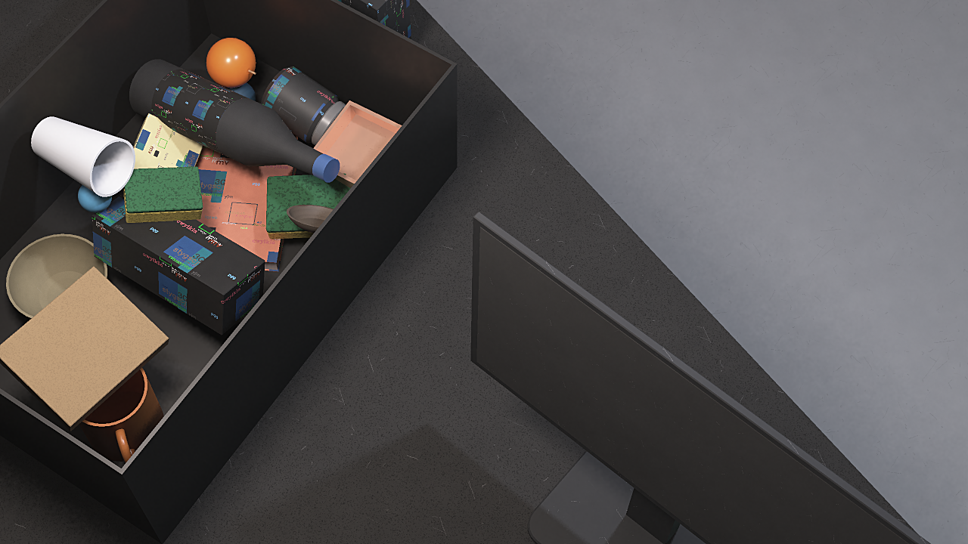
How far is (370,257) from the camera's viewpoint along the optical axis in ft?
5.69

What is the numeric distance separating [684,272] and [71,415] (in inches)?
60.64

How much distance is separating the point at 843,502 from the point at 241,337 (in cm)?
64.3

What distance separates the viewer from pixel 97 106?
1792 millimetres

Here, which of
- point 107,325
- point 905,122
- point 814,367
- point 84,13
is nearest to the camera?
point 107,325

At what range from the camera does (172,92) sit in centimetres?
176.3

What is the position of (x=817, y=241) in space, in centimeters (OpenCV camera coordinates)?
(66.3, -6.1, 285.7)

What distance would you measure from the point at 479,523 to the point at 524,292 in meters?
0.38

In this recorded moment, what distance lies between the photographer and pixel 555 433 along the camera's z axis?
167.7 centimetres

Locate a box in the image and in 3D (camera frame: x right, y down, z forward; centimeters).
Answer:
(181, 264), at (-34.4, -0.8, 163.7)

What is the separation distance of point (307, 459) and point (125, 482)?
270mm

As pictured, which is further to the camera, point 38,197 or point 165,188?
point 38,197

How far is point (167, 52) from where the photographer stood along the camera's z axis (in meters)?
1.87

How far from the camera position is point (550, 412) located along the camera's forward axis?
152.7 centimetres

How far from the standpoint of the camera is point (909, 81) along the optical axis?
3050 mm

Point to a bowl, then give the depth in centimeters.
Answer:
(48, 270), 175.5 centimeters

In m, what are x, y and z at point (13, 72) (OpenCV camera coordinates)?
(-0.626, -0.266, 1.913)

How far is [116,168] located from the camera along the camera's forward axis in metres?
1.66

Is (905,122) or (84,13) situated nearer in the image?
(84,13)
